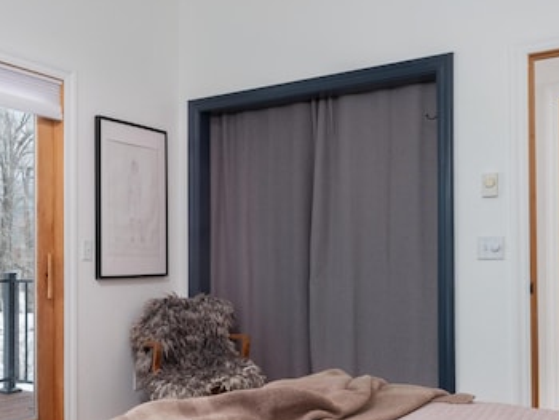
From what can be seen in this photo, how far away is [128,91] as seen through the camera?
3854 mm

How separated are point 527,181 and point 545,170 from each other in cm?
145

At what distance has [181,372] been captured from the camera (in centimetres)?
345

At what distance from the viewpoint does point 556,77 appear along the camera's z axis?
15.8 feet

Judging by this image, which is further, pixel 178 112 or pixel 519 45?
pixel 178 112

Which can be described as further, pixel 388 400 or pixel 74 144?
pixel 74 144

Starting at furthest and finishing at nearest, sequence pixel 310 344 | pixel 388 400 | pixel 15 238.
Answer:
pixel 310 344
pixel 15 238
pixel 388 400

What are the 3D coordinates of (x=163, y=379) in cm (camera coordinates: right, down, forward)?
(-59, 87, 338)

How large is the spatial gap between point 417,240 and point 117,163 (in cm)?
167

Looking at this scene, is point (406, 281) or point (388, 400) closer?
point (388, 400)

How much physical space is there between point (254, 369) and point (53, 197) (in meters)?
1.39

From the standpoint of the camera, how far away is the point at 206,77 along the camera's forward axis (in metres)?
4.19

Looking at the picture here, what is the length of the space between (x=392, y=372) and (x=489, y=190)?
1.05 m

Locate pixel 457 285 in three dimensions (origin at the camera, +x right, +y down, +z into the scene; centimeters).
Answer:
(85, 37, 339)

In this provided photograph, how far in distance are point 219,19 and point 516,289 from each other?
230cm

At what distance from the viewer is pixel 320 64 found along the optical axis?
12.6ft

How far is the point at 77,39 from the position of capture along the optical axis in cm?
351

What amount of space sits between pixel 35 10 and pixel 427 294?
2.43 meters

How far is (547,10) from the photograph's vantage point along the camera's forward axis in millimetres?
3328

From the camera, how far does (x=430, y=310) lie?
355 centimetres

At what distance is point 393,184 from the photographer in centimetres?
370

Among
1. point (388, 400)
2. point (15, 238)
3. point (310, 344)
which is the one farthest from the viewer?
point (310, 344)

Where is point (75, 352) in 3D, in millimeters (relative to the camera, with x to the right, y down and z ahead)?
(-1053, 736, 3355)
